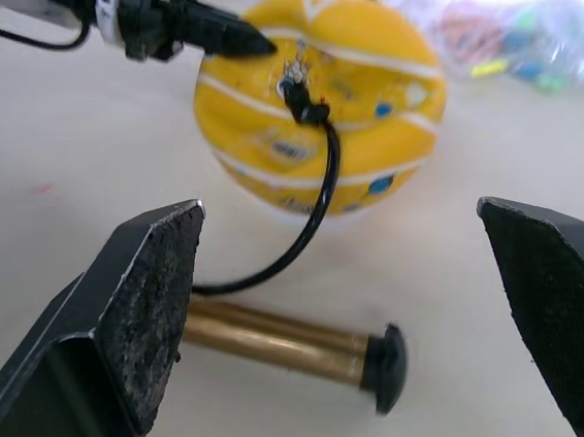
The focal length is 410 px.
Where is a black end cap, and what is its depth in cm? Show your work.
Location: (386, 360)
Edge pixels: (377, 411), (393, 324)
Span in pixels = sqrt((393 - 377)^2 + (411 - 324)^2) = 88 px
Actual span: about 4.9 cm
Distance from the camera = focal length * actual span / span in pixels = 410 * 4.9 / 88 = 22.8 cm
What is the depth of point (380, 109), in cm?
26.5
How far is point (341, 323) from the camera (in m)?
0.26
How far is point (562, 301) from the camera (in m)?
0.07
